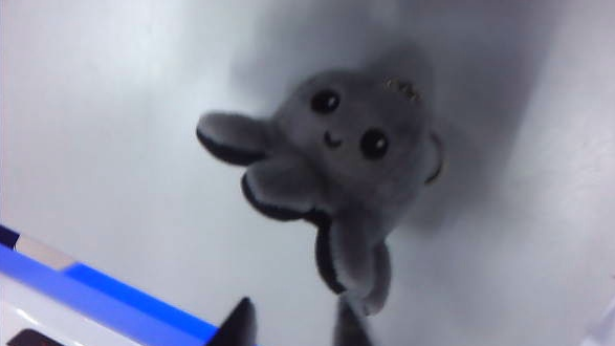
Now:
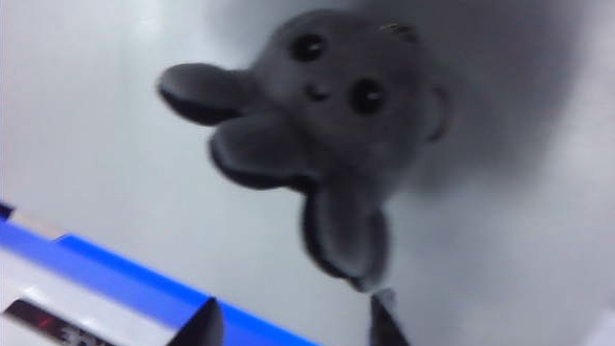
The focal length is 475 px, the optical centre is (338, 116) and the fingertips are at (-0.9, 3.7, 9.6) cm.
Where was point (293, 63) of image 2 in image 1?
[313, 115]
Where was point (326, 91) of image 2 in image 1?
[340, 139]
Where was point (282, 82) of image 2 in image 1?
[303, 130]
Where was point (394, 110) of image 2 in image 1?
[397, 156]
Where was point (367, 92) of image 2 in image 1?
[375, 141]
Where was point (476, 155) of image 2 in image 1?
[466, 196]
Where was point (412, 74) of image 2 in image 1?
[413, 127]
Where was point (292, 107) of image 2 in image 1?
[311, 152]
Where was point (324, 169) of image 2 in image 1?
[337, 205]
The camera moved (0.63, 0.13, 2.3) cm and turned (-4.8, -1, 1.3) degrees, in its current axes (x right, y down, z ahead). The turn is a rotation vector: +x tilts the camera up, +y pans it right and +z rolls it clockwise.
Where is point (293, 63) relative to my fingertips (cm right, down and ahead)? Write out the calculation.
Same point in image 1: (313, 115)
Lens distortion: small
Without the rotation = (313, 115) rotated by (4.8, 1, -1.3) degrees = (321, 76)
Shift in x = 321 - 293 = 28 px
Pixels from centre = 321 - 338 = -17 px
Depth = (focal length · move right - pixels from centre · move ahead) / shift = (475 · 0.63 - (-17) · 2.3) / 28 = (299.25 - (-39.1)) / 28 = 338.35 / 28 = 12.1 cm
Right of the camera = (x - centre x) · depth / focal length = (293 - 338) · 12.1 / 475 = -1.1 cm
Down from the camera = (y - centre y) · depth / focal length = (63 - 116) · 12.1 / 475 = -1.4 cm
From the fingertips = (right, down, depth) - fingertips = (-1.1, -1.4, 12.1) - (-0.9, 3.7, 9.6) = (-0.2, -5.1, 2.5) cm
Is that point where the fingertips would close? no
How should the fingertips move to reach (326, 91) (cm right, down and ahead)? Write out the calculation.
Same point in image 1: (340, 139)
Lens distortion: small
Without the rotation = (340, 139) rotated by (4.8, 1, -1.3) degrees = (348, 99)
Shift in x = 348 - 326 = 22 px
Pixels from centre = 348 - 338 = 10 px
Depth = (focal length · move right - pixels from centre · move ahead) / shift = (475 · 0.63 - 10 · 2.3) / 22 = (299.25 - 23) / 22 = 276.25 / 22 = 12.6 cm
Right of the camera = (x - centre x) · depth / focal length = (326 - 338) · 12.6 / 475 = -0.3 cm
Down from the camera = (y - centre y) · depth / focal length = (91 - 116) · 12.6 / 475 = -0.7 cm
From the fingertips = (right, down, depth) - fingertips = (-0.3, -0.7, 12.6) - (-0.9, 3.7, 9.6) = (0.6, -4.4, 3.0) cm
Is that point where the fingertips would close? no
